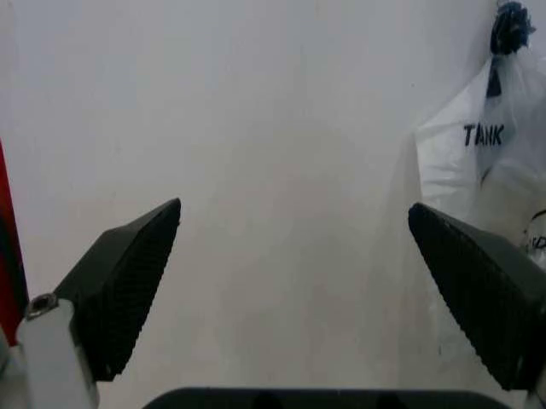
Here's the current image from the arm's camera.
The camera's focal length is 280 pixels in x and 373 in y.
Distance of the garbage bag seen at (x=490, y=153) from camera < 20 centimetres?

No.

Please tell me the depth of the surface at (x=486, y=100) as seen from the camera.

About 44.7 centimetres.

Please tell me the depth of the surface at (x=301, y=166) as seen from the camera.

About 46.0 centimetres.

At what distance from the camera does the surface at (x=280, y=54) appear?

About 43.1 centimetres.

Judging from the image, how far is the garbage bag seen at (x=490, y=153) from the surface at (x=289, y=40)?

About 36.2 centimetres.

